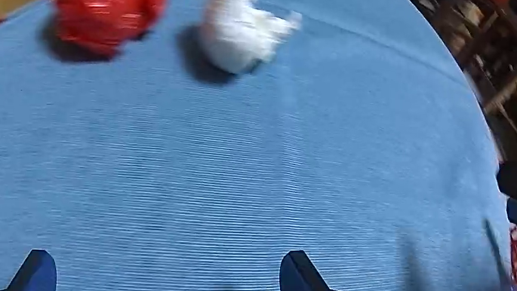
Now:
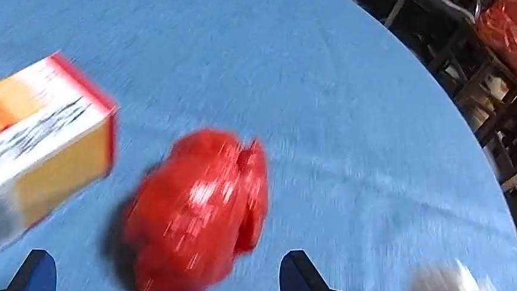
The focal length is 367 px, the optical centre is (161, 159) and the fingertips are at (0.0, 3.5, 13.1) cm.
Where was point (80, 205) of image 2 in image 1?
[26, 18]
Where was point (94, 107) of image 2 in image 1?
out of view
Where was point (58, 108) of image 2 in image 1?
out of view
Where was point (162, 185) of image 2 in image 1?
out of view
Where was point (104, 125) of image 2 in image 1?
out of view
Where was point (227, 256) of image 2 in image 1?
[133, 15]
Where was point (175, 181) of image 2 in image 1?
out of view
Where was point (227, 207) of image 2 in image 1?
out of view
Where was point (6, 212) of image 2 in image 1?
out of view
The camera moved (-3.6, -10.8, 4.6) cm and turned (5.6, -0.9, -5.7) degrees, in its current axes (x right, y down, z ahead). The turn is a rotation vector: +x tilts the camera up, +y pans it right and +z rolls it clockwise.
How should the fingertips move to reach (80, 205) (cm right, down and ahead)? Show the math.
Same point in image 1: (26, 18)
Lens distortion: too large to triangulate
Depth by eye ≈ 18.7 cm
Right of the camera = (x - centre x) × depth / focal length = (80 - 161) × 18.7 / 367 = -4.1 cm
Down from the camera = (y - centre y) × depth / focal length = (205 - 159) × 18.7 / 367 = 2.3 cm
Offset = (right, down, depth) - fingertips = (-4.1, 2.3, 18.7) - (0.0, 3.5, 13.1) = (-4.1, -1.2, 5.6) cm
Between the fingers? no
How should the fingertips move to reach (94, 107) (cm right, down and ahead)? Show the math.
Same point in image 1: out of view, so can't triangulate
Depth by eye ≈ 16.2 cm
Right of the camera = (x - centre x) × depth / focal length = (94 - 161) × 16.2 / 367 = -3.0 cm
Down from the camera = (y - centre y) × depth / focal length = (107 - 159) × 16.2 / 367 = -2.3 cm
Offset = (right, down, depth) - fingertips = (-3.0, -2.3, 16.2) - (0.0, 3.5, 13.1) = (-3.0, -5.8, 3.1) cm
Between the fingers? no
